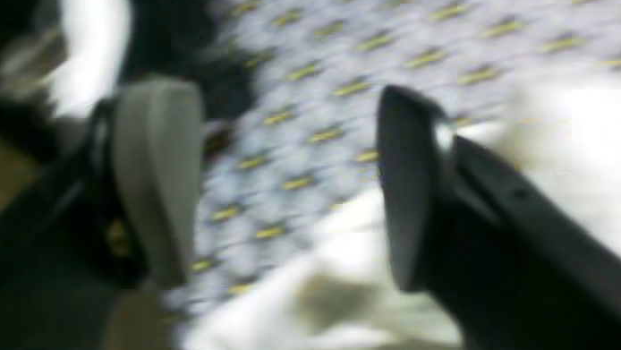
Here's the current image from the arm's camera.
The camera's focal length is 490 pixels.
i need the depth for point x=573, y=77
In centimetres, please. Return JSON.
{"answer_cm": 22.1}
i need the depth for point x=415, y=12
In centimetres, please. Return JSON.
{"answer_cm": 24.7}
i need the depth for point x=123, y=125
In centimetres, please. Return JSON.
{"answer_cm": 8.3}
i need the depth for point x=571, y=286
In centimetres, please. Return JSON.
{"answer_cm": 6.3}
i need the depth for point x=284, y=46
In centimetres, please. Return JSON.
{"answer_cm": 26.0}
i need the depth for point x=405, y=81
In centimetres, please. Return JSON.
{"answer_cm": 23.7}
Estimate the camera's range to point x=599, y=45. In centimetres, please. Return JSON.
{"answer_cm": 22.2}
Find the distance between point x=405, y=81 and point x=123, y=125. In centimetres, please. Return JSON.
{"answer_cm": 17.7}
